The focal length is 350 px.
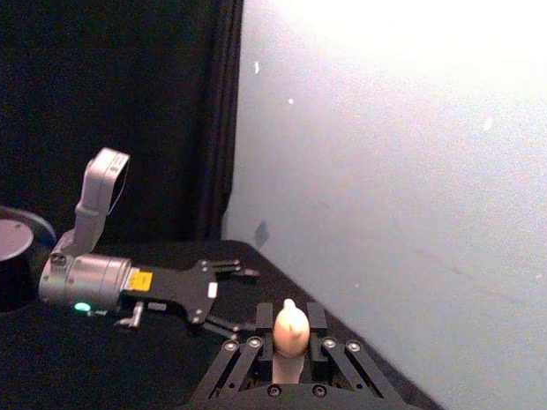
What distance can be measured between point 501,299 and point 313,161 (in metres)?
0.397

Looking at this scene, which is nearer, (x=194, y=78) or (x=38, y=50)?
(x=38, y=50)

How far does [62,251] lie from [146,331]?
23.2 cm

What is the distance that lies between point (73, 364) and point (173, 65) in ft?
2.460

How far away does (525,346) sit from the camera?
1.214 feet

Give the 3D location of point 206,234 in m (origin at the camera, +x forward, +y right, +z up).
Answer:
(1.048, -0.201, -0.090)

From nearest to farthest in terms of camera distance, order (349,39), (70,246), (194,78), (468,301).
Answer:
(70,246)
(468,301)
(349,39)
(194,78)

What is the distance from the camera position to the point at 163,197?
99.4cm

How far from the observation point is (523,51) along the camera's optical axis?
36.9 cm

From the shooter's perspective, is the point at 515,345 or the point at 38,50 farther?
the point at 38,50

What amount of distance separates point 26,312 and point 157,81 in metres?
0.631

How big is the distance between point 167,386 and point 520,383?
39.8 centimetres

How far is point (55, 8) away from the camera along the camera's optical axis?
771mm

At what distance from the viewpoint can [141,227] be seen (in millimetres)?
986

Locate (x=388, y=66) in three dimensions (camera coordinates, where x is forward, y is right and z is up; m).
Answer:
(0.525, 0.175, 0.211)

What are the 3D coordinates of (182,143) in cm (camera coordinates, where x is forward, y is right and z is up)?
(97.9, -25.7, 17.5)

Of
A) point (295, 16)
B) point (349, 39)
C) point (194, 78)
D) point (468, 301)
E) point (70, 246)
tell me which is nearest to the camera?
point (70, 246)

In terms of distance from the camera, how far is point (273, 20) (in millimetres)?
814

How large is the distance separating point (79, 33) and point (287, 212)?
2.098 feet

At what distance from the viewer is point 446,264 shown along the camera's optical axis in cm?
44.7

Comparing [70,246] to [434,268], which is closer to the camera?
[70,246]

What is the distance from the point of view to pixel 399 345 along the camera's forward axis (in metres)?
0.513

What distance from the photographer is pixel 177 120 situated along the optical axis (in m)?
0.958
